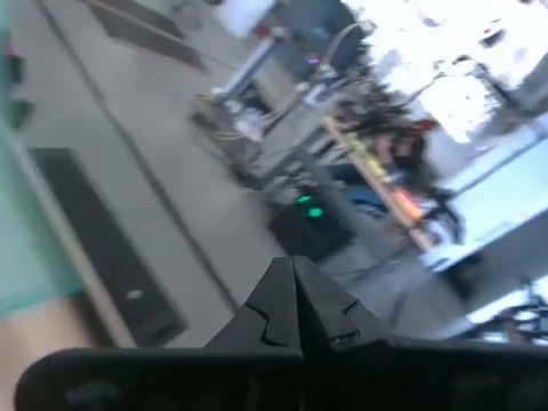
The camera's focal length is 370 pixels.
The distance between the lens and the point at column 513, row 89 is 3.32 m.
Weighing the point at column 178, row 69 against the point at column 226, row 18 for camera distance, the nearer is the point at column 178, row 69.
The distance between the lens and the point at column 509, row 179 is 3.40 m.
